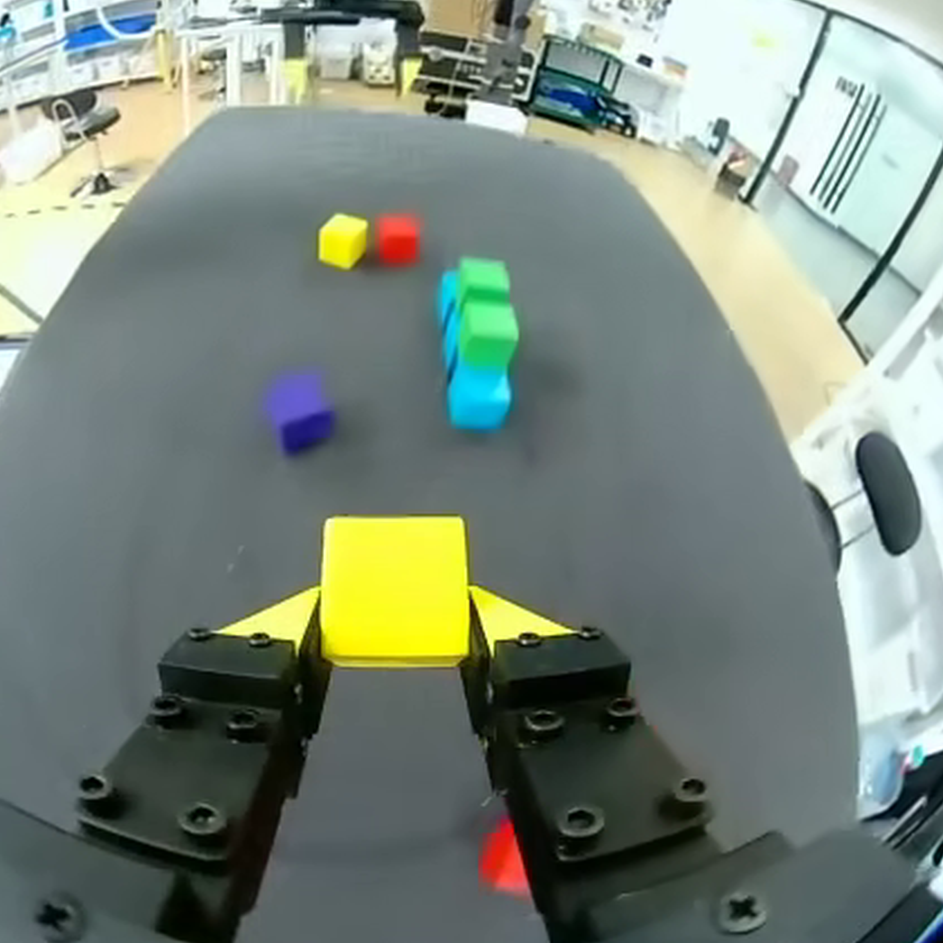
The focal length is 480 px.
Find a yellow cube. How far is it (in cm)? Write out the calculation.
Location: (394, 589)
Edges: (319, 591), (470, 591)
Span in pixels = 470 - 319 = 151 px
Actual span: about 3.0 cm
Depth = focal length * actual span / span in pixels = 480 * 3.0 / 151 = 9.5 cm
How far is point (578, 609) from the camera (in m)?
0.242
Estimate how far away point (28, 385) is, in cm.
26.4
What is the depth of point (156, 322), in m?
0.316
